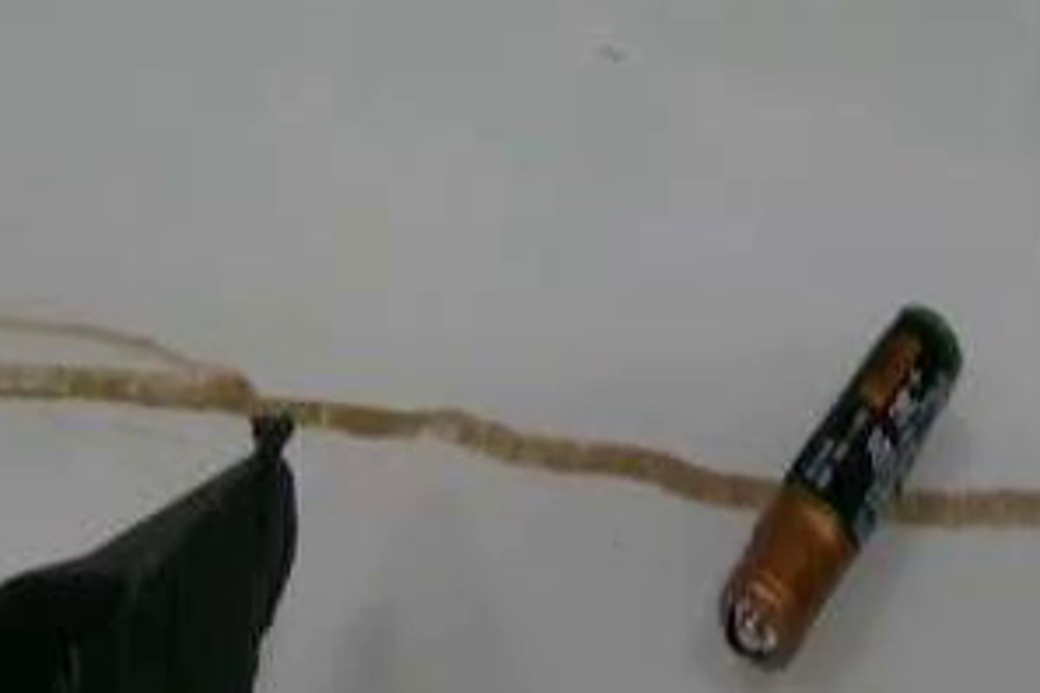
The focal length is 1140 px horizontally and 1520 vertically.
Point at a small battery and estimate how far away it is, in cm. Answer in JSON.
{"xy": [838, 484], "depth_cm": 13.0}
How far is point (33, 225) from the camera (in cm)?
17.1
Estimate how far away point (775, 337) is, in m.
0.157
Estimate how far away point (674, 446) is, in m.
0.147
